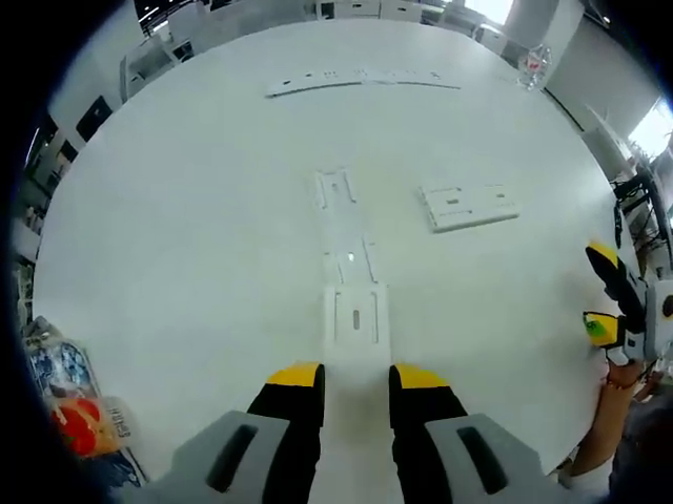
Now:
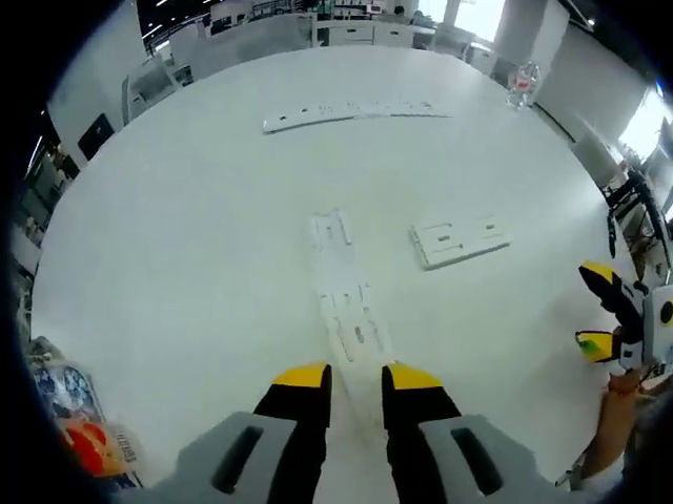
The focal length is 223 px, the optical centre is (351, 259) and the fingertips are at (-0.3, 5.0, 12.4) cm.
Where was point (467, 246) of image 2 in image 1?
[476, 212]
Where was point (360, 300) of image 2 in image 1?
[364, 259]
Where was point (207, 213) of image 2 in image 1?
[210, 176]
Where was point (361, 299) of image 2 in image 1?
[366, 258]
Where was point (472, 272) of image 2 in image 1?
[481, 240]
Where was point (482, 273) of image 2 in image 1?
[490, 240]
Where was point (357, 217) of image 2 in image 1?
[361, 177]
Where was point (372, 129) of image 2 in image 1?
[379, 95]
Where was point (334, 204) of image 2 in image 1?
[340, 163]
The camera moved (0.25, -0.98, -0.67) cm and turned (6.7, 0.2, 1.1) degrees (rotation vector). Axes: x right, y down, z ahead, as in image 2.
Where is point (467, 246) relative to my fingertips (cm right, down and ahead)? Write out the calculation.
Match in image 1: (476, 212)
Lens distortion: too large to triangulate
Estimated depth ≈ 15.6 cm
Right of the camera ≈ 9.0 cm
Down from the camera ≈ -1.0 cm
Offset = (right, down, depth) − fingertips = (9.0, -1.0, 15.6) − (-0.3, 5.0, 12.4) = (9.3, -6.0, 3.2) cm
Would the fingertips close on that exact spot? no
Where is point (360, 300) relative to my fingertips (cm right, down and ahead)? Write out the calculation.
Match in image 1: (364, 259)
Lens distortion: small
With the camera's turn undone = (364, 259) rotated by (-6.7, -0.2, -1.1) degrees = (364, 285)
Parallax in y = 285 − 300 = -15 px
Pixels from centre = 285 − 259 = 26 px
Depth = (focal length × move down − pixels from centre × move ahead) ÷ parallax = (223 × (-0.98) − 26 × (-0.67)) ÷ (-15) = (-218.54 − (-17.42)) ÷ (-15) = -201.12 ÷ (-15) = 13.4 cm
Right of the camera = (x − centre x) × depth ÷ focal length = (360 − 351) × 13.4 ÷ 223 = 0.5 cm
Down from the camera = (y − centre y) × depth ÷ focal length = (300 − 259) × 13.4 ÷ 223 = 2.5 cm
Offset = (right, down, depth) − fingertips = (0.5, 2.5, 13.4) − (-0.3, 5.0, 12.4) = (0.8, -2.5, 1.0) cm
Would the fingertips close on that exact spot? no
